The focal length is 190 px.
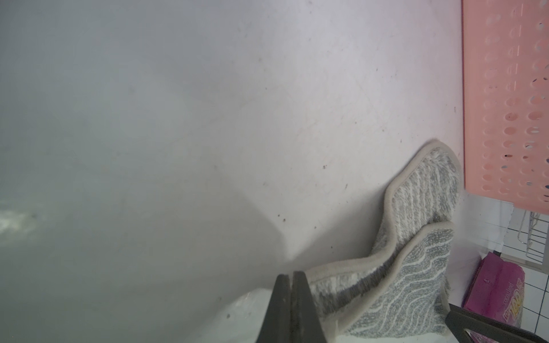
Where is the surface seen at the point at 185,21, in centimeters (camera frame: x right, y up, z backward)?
(-3.1, 4.6, -6.3)

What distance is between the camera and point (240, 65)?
0.075m

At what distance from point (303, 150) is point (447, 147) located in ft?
0.621

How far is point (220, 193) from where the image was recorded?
7.9 cm

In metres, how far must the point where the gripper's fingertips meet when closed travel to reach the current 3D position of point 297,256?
0.018

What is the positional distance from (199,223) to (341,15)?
0.116 metres

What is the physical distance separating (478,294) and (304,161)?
0.475 metres

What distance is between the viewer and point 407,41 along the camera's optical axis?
135mm

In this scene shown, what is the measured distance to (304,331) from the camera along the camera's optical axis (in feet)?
0.199

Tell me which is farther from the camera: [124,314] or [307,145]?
[307,145]

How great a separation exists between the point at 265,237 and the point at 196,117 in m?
0.060

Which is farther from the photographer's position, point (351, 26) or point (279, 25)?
point (351, 26)

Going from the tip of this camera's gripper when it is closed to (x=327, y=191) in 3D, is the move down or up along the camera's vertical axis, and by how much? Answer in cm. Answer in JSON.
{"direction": "up", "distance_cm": 3.9}

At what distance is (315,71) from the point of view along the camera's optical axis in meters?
0.095

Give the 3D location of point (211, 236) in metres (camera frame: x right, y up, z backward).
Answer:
(-0.028, -0.025, -0.079)

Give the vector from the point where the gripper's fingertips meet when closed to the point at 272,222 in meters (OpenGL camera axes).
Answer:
(-0.003, 0.027, 0.000)

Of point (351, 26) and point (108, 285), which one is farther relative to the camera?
point (351, 26)

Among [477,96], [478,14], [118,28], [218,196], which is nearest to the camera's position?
[118,28]

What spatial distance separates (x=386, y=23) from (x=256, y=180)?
0.404ft

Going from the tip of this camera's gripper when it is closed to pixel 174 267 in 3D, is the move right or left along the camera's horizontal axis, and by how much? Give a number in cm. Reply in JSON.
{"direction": "left", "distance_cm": 4.0}

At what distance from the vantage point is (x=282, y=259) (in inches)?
4.05

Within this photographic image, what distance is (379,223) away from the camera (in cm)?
14.8

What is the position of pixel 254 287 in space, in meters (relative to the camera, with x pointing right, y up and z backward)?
(-0.012, -0.054, -0.095)

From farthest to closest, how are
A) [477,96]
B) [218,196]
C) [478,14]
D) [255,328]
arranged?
[477,96] > [478,14] > [255,328] > [218,196]

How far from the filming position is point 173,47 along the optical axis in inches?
2.46

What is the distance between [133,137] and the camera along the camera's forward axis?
6.0 centimetres

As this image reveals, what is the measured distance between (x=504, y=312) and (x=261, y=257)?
1.555ft
